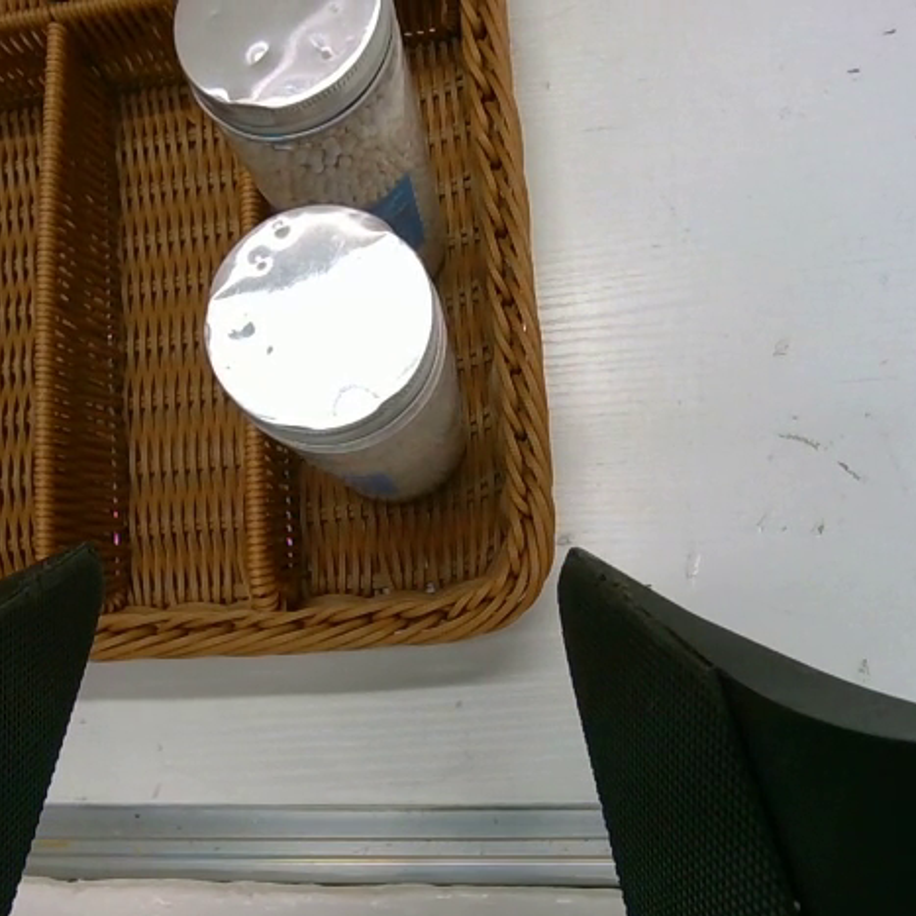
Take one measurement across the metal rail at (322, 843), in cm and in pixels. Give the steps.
Physical span ≈ 3.1 cm
Endpoints: (322, 883), (323, 809)
Span in pixels = √((323 - 322)² + (883 - 809)²) = 74 px
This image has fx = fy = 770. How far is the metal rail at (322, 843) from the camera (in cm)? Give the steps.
Distance = focal length · physical span / span in pixels = 770 · 3.1 / 74 = 32.3 cm
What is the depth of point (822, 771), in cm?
6.7
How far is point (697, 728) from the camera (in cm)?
9.1
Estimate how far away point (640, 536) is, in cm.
31.6
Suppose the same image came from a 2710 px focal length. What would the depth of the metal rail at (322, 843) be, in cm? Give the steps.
Distance = focal length · physical span / span in pixels = 2710 · 3.1 / 74 = 113.5 cm
